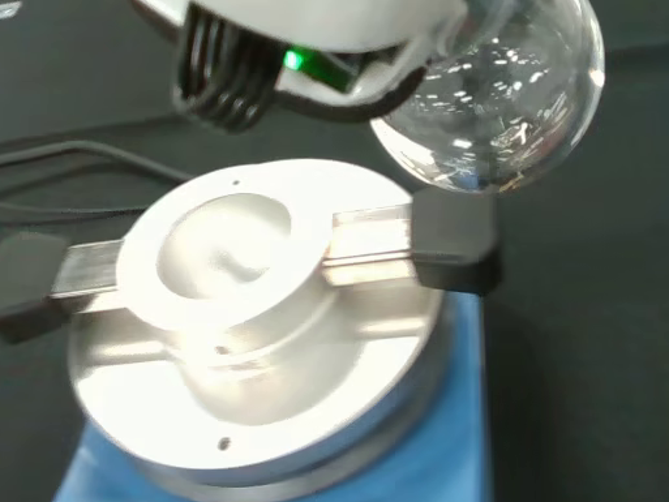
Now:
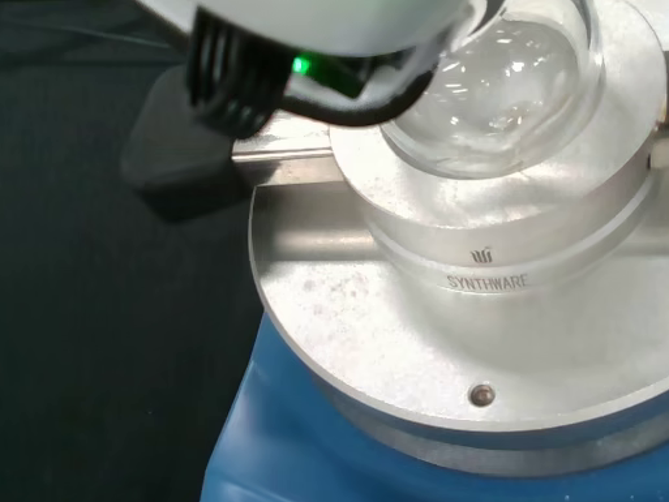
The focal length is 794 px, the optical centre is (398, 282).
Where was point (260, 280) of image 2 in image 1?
[76, 381]
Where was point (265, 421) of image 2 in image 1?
[88, 489]
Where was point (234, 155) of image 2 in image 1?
[53, 294]
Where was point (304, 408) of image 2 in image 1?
[119, 477]
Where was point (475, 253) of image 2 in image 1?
[218, 348]
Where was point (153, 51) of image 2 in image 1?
[24, 210]
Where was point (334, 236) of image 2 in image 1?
[133, 345]
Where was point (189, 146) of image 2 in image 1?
[23, 289]
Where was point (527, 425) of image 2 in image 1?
[252, 460]
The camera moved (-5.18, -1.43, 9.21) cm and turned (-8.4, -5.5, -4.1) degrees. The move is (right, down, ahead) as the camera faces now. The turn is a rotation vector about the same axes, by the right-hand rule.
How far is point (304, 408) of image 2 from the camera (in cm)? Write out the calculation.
Same point in image 1: (119, 477)
Lens distortion: small
With the camera's turn undone = (119, 477) rotated by (8.4, 5.5, 4.1) degrees = (199, 337)
Parallax in x = 199 - 304 = -105 px
Pixels from centre = 199 - 398 = -199 px
Depth = (focal length * move right - pixels from centre * move ahead) / parallax = (794 * (-5.18) - (-199) * 9.21) / (-105) = (-4112.92 - (-1832.79)) / (-105) = -2280.13 / (-105) = 21.7 cm
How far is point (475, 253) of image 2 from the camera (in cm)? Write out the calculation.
Same point in image 1: (218, 348)
Lens distortion: small
With the camera's turn undone = (218, 348) rotated by (8.4, 5.5, 4.1) degrees = (297, 221)
Parallax in x = 297 - 475 = -178 px
Pixels from centre = 297 - 398 = -101 px
Depth = (focal length * move right - pixels from centre * move ahead) / parallax = (794 * (-5.18) - (-101) * 9.21) / (-178) = (-4112.92 - (-930.21)) / (-178) = -3182.71 / (-178) = 17.9 cm
